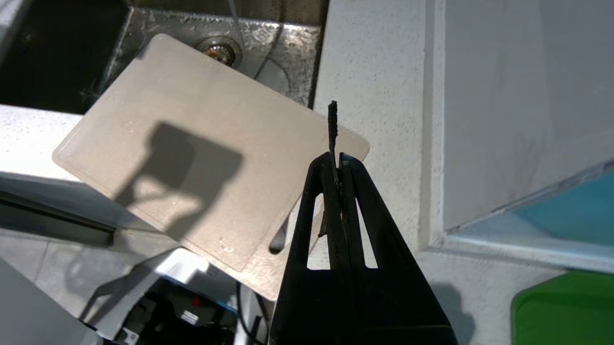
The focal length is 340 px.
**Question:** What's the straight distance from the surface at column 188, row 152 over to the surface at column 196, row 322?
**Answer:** 32.5 in

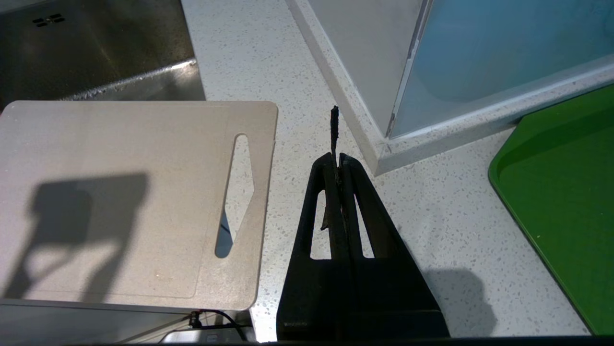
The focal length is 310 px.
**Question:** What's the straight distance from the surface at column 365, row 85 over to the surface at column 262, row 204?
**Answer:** 7.4 in

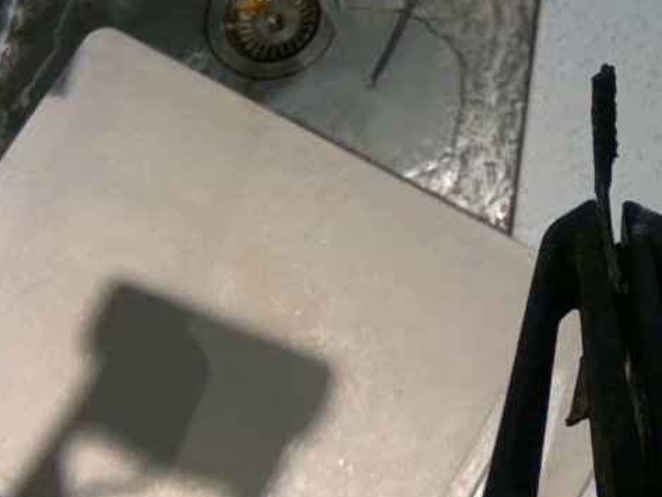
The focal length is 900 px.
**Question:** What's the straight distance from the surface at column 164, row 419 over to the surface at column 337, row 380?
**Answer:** 3.9 in

